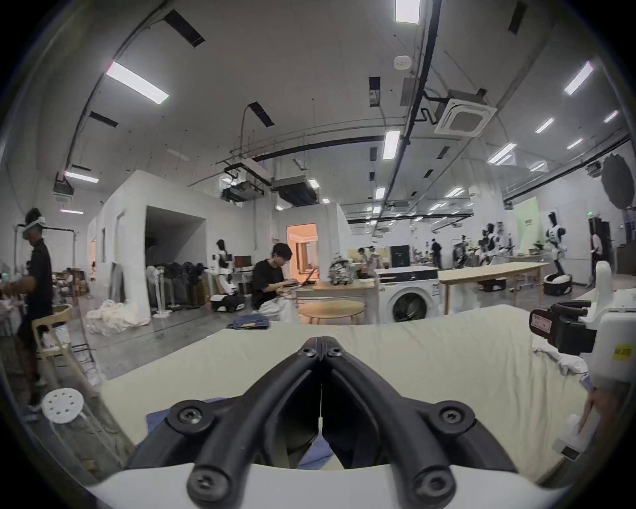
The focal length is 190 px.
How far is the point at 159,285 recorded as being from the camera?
10.111 ft

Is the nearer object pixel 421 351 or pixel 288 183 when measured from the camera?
pixel 421 351

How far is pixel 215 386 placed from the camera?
0.503 meters

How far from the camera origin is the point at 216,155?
5935mm

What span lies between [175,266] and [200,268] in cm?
69.6

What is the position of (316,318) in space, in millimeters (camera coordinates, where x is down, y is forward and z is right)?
(654, 1874, -20)

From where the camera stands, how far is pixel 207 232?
4691 millimetres

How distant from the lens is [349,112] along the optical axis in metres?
4.569

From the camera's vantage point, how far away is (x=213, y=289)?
4680mm

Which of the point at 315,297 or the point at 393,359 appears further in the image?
the point at 315,297

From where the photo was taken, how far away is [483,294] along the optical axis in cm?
320.6

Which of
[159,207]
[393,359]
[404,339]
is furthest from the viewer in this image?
[159,207]

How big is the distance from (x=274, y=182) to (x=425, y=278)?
541.9cm

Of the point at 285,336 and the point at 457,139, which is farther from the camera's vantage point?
the point at 457,139

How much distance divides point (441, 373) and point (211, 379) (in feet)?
2.750

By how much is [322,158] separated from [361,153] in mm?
1662

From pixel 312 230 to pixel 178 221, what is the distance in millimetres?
4744

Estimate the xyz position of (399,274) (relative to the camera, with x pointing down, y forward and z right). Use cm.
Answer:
(17.2, 159.9, 73.2)

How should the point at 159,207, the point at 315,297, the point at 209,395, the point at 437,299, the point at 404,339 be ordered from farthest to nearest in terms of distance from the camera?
the point at 159,207, the point at 315,297, the point at 437,299, the point at 404,339, the point at 209,395

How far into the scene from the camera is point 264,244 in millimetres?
6498

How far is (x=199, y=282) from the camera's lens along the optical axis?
426.9 centimetres

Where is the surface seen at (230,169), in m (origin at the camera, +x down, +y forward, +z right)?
(-2.346, 4.461, -2.401)

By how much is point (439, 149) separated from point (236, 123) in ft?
25.498
